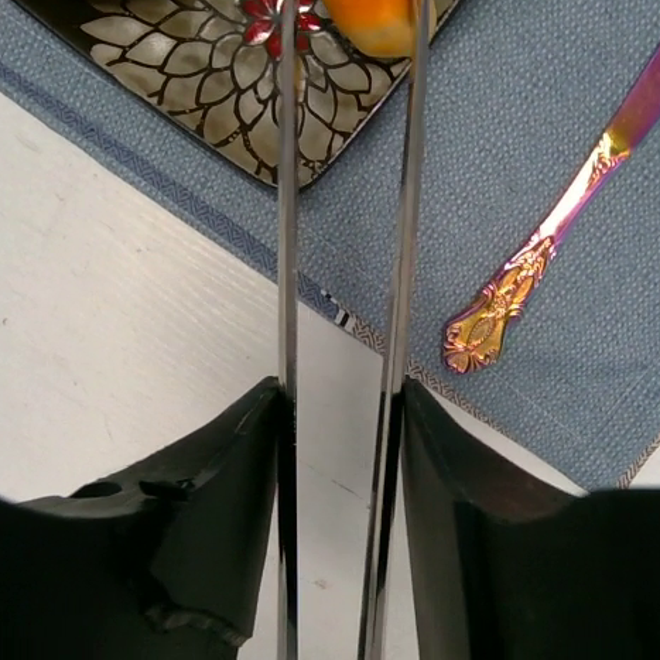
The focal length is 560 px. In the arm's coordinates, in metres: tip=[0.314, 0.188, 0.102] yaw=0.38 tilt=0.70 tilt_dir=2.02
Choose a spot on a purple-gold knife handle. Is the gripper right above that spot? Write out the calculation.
Purple-gold knife handle: at (577, 194)
Spot straight below the gripper: (362, 330)
Offset right in the picture ≈ 0.085 m
Offset up in the picture ≈ 0.057 m
Picture right, in the arm's axes = (cos(yaw), sin(yaw)) = (cos(0.38), sin(0.38)) = (0.929, 0.371)
Picture up, in the arm's axes = (-sin(yaw), cos(yaw)) = (-0.371, 0.929)
Move = offset right * picture right + offset up * picture up = 0.085 * (0.929, 0.371) + 0.057 * (-0.371, 0.929) = (0.058, 0.084) m
New position = tip + move = (0.314, 0.188) + (0.058, 0.084) = (0.372, 0.272) m
Length of the move = sqrt(0.058^2 + 0.084^2) = 0.102 m
Lined up (within 0.02 m)? 0.102 >= 0.02, so no
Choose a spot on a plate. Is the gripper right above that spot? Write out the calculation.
Plate: at (197, 67)
Spot straight below the gripper: (362, 330)
Offset right in the picture ≈ -0.061 m
Offset up in the picture ≈ 0.102 m
Picture right, in the arm's axes = (cos(yaw), sin(yaw)) = (cos(0.38), sin(0.38)) = (0.929, 0.371)
Picture up, in the arm's axes = (-sin(yaw), cos(yaw)) = (-0.371, 0.929)
Move = offset right * picture right + offset up * picture up = -0.061 * (0.929, 0.371) + 0.102 * (-0.371, 0.929) = (-0.095, 0.072) m
New position = tip + move = (0.314, 0.188) + (-0.095, 0.072) = (0.219, 0.260) m
Length of the move = sqrt((-0.095)^2 + 0.072^2) = 0.119 m
Lined up (within 0.02 m)? 0.119 >= 0.02, so no
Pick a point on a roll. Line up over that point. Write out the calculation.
Roll: at (372, 10)
Spot straight below the gripper: (362, 330)
Offset right in the picture ≈ 0.006 m
Offset up in the picture ≈ 0.109 m
Picture right, in the arm's axes = (cos(yaw), sin(yaw)) = (cos(0.38), sin(0.38)) = (0.929, 0.371)
Picture up, in the arm's axes = (-sin(yaw), cos(yaw)) = (-0.371, 0.929)
Move = offset right * picture right + offset up * picture up = 0.006 * (0.929, 0.371) + 0.109 * (-0.371, 0.929) = (-0.035, 0.103) m
New position = tip + move = (0.314, 0.188) + (-0.035, 0.103) = (0.279, 0.291) m
Length of the move = sqrt((-0.035)^2 + 0.103^2) = 0.109 m
Lined up to begin with (within 0.02 m)? 0.109 >= 0.02, so no
